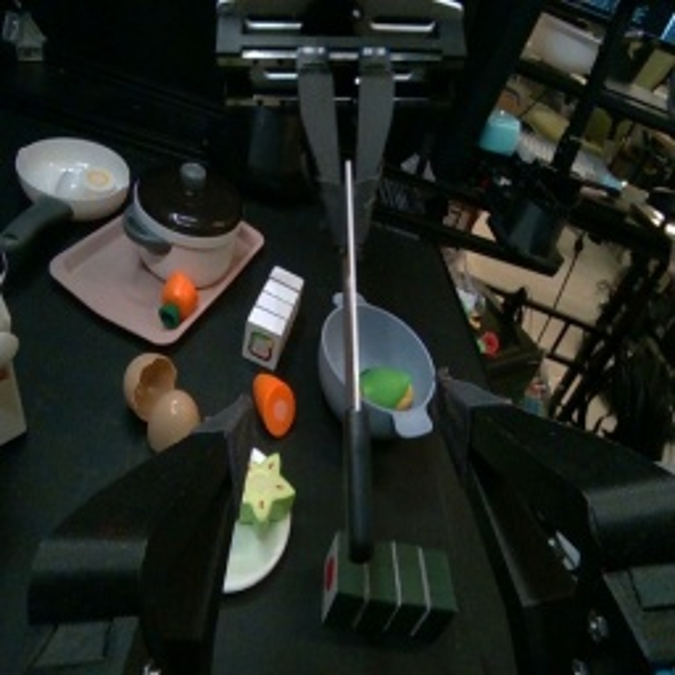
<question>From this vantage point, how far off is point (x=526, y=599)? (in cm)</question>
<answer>10.0 cm.</answer>
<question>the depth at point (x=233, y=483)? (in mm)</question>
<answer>124 mm or so.</answer>
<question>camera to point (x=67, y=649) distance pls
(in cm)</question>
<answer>Close to 6.8 cm.</answer>
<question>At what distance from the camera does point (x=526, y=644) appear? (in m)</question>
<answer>0.099 m.</answer>
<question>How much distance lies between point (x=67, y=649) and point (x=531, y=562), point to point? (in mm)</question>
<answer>I get 103 mm.</answer>
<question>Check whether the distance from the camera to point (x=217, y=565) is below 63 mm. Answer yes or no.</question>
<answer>No.</answer>
